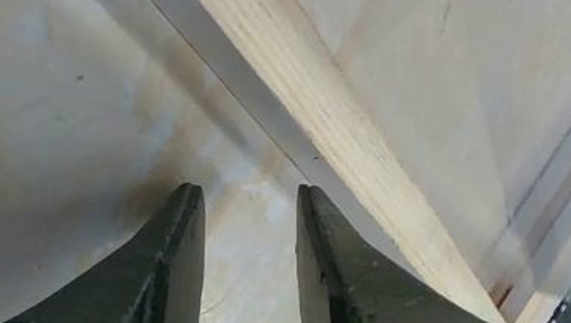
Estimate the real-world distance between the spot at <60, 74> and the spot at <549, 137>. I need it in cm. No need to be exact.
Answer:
approximately 22 cm
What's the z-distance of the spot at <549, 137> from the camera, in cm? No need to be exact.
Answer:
approximately 28 cm
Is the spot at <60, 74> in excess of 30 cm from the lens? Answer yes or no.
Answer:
no
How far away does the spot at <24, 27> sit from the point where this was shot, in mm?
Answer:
approximately 111 mm
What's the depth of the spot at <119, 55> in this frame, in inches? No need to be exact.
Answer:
approximately 5 in
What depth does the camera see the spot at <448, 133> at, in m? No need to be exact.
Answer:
approximately 0.22 m
